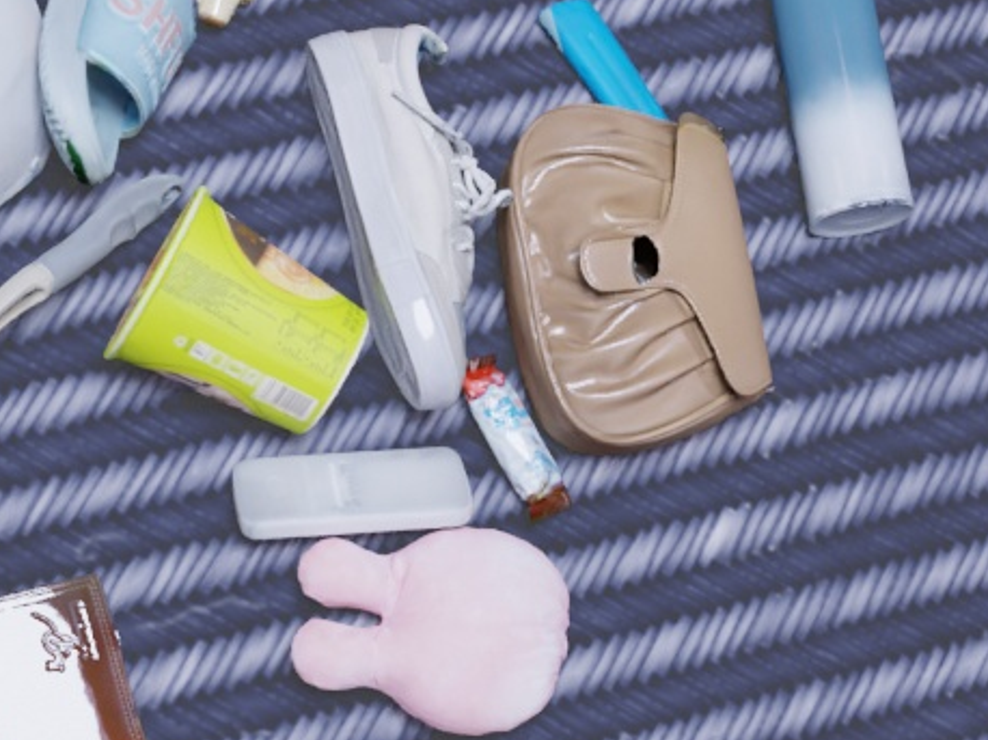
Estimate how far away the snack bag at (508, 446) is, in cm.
116.3
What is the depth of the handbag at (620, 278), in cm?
116.0
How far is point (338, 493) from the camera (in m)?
1.129
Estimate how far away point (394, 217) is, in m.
1.111
